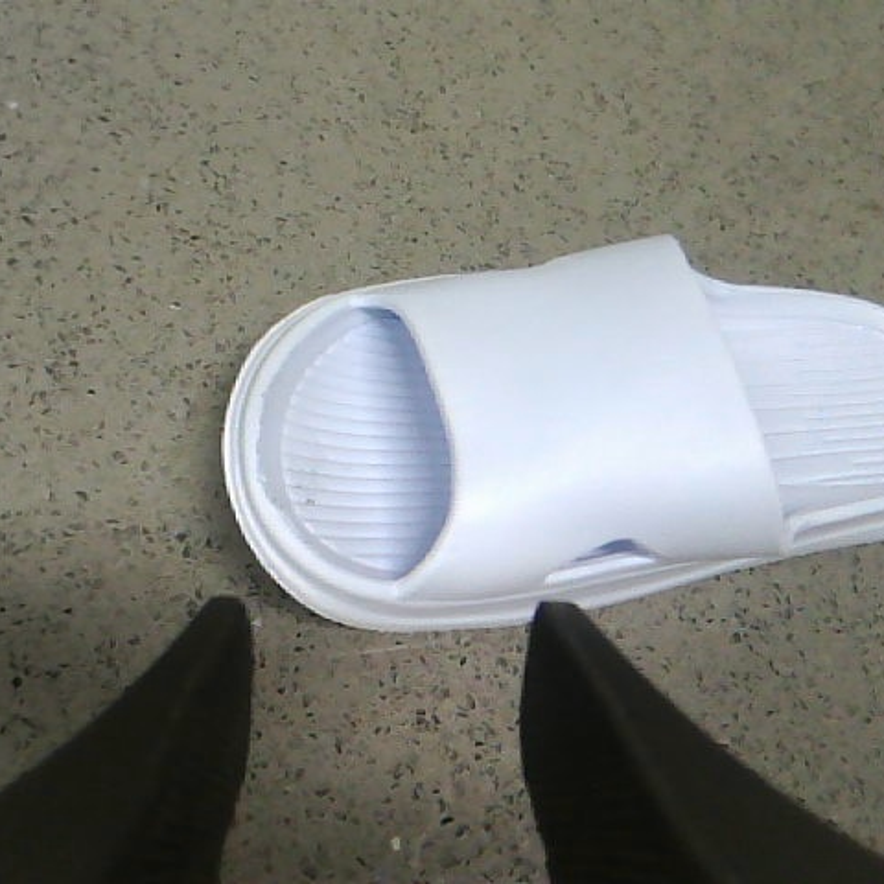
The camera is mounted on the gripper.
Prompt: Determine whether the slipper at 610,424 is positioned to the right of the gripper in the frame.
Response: Yes.

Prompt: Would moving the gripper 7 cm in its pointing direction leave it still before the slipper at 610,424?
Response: Yes.

